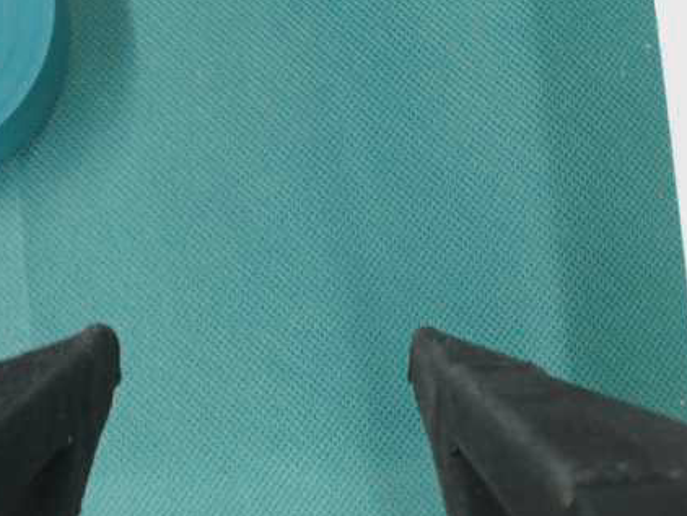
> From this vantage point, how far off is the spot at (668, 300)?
240 millimetres from the camera.
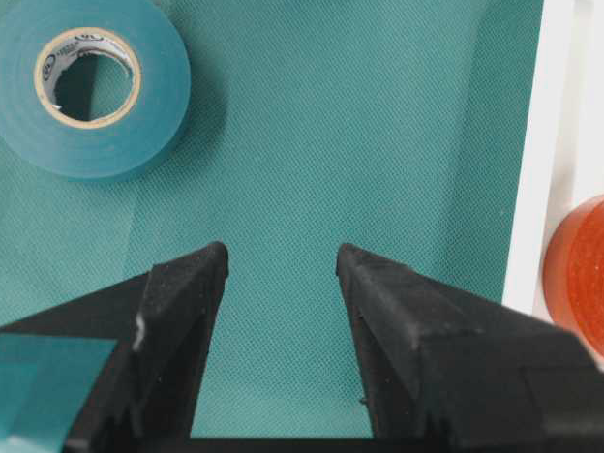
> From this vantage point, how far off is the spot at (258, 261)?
246 millimetres from the camera.
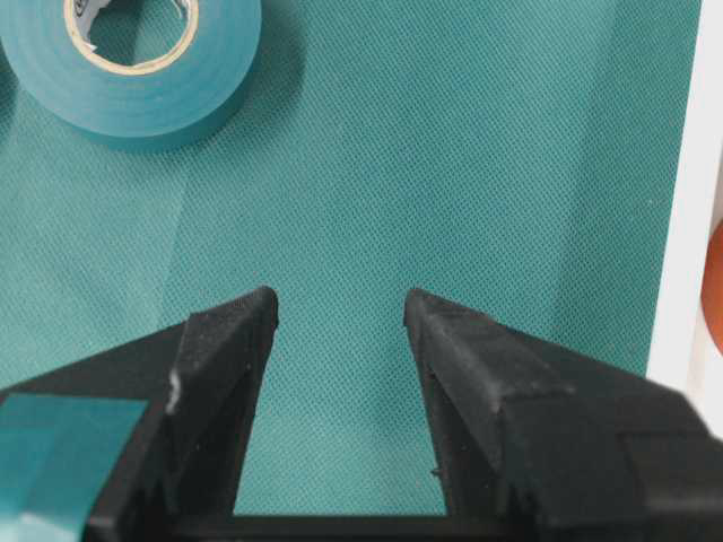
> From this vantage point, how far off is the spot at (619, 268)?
235 millimetres from the camera.
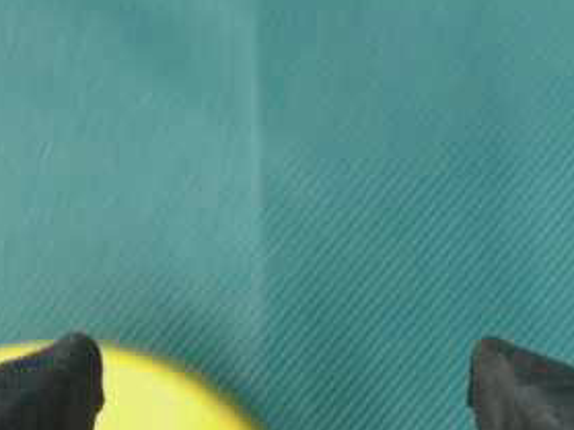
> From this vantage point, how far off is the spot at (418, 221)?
211 millimetres from the camera.
